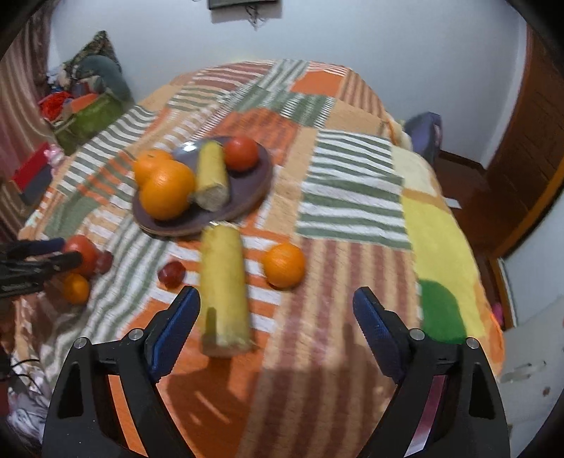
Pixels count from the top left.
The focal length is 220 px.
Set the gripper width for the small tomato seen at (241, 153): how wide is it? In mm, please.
Around 42 millimeters, I'd say.
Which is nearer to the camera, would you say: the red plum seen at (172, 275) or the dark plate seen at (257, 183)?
The red plum, by the look of it.
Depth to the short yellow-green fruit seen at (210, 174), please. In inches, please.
8.7 inches, roughly.
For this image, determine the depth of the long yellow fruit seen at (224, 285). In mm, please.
151 millimeters.
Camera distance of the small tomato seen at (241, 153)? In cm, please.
Its depth is about 24.6 centimeters.
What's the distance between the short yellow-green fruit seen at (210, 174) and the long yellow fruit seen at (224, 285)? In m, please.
0.127 meters
